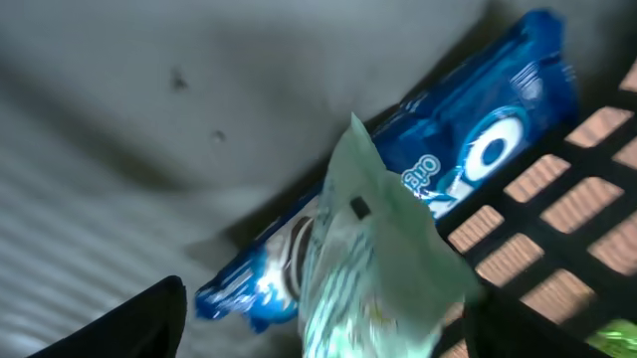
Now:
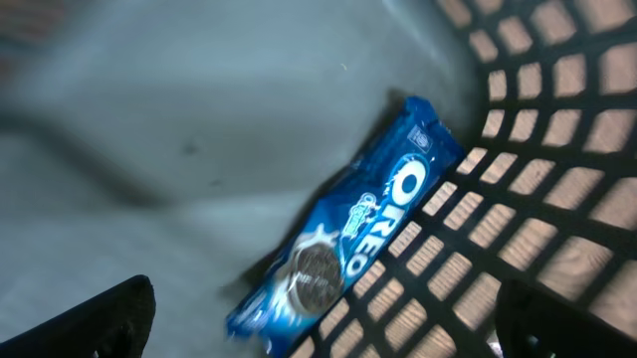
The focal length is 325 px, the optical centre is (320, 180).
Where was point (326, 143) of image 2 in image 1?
[379, 73]
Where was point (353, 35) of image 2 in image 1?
out of view
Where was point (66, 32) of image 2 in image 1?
out of view
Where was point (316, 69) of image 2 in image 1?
out of view
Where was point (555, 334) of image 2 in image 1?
on the gripper
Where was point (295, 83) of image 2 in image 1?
out of view
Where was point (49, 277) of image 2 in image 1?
out of view
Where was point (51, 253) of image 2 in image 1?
out of view
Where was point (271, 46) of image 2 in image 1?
out of view
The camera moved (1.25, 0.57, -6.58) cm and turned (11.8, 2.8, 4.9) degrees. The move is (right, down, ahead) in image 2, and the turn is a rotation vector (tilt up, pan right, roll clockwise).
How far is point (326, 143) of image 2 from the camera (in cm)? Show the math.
Match in image 1: (379, 73)
Lens distortion: small
Without the rotation = (379, 73) rotated by (-11.8, -2.8, -4.9) degrees = (354, 140)
Parallax in x = 354 − 326 = 28 px
Pixels from centre = 354 − 320 = 34 px
Depth = (focal length × move right − pixels from centre × move ahead) ÷ parallax = (325 × 1.25 − 34 × (-6.58)) ÷ 28 = (406.25 − (-223.72)) ÷ 28 = 629.97 ÷ 28 = 22.5 cm
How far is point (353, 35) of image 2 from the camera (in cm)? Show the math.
Match in image 1: out of view, so can't triangulate
Estimated depth ≈ 22.1 cm
